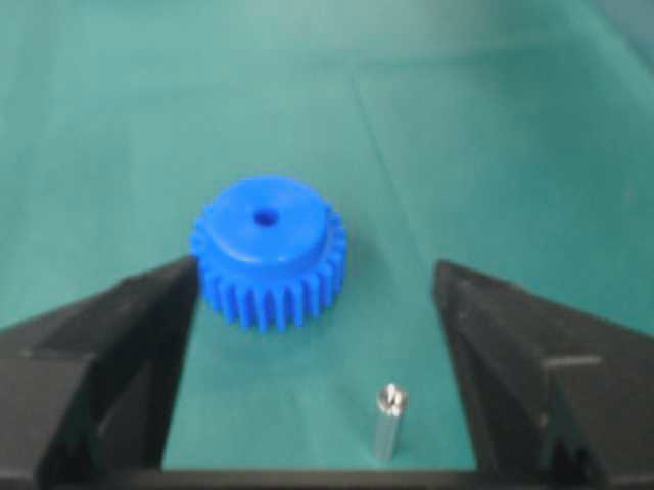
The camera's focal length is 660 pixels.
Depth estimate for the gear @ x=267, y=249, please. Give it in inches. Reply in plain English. The camera sees the gear @ x=267, y=249 at a depth of 12.3 inches.
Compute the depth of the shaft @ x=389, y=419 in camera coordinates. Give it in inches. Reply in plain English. Along the camera's viewing axis, the shaft @ x=389, y=419 is 10.5 inches out.
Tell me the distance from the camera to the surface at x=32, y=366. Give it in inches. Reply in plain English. The range from the camera to the surface at x=32, y=366 is 3.6 inches.
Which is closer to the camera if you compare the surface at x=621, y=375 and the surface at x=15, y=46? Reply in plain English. Comparing the surface at x=621, y=375 and the surface at x=15, y=46, the smaller distance from the camera belongs to the surface at x=621, y=375.
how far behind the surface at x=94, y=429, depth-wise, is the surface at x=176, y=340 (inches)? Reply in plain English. The surface at x=176, y=340 is more remote from the camera than the surface at x=94, y=429 by 1.5 inches.
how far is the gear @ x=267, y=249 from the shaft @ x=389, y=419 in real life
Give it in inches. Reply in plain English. The vector from the shaft @ x=389, y=419 to the gear @ x=267, y=249 has a length of 3.9 inches.
